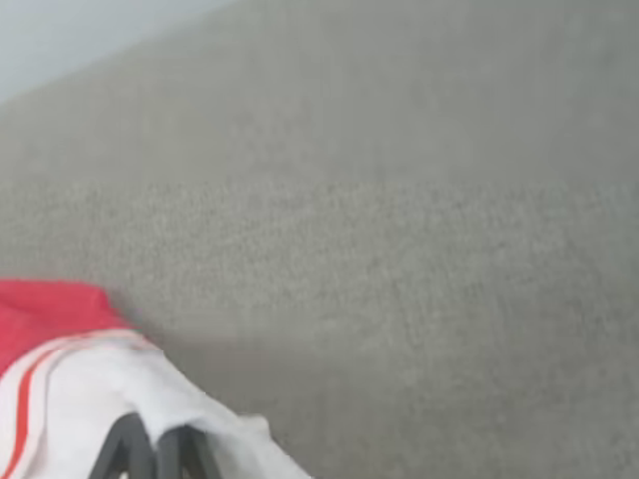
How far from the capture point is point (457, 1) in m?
0.328

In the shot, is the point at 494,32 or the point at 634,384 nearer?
the point at 634,384

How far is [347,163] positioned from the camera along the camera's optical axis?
284 millimetres

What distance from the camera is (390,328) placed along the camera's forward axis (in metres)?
0.239

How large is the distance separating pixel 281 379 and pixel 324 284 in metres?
0.040

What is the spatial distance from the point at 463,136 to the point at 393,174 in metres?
0.030

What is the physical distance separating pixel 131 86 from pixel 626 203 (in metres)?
0.235

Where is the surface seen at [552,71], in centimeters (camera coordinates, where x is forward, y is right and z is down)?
(29.2, 8.7, -6.4)

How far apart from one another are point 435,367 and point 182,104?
0.605 ft

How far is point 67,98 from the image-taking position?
362mm

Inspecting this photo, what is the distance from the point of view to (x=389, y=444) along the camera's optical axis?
217 mm

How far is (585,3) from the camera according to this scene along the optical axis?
1.020 ft

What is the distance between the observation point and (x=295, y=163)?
0.290m

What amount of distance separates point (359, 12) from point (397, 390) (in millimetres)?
194

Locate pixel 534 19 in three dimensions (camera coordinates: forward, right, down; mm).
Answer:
(311, 85, -90)

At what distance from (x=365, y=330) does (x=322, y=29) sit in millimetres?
166

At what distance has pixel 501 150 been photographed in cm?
27.4

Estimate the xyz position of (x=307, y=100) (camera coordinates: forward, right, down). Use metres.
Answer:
(0.311, -0.007, -0.062)

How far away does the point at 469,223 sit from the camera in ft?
0.844

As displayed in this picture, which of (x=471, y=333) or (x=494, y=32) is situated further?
(x=494, y=32)
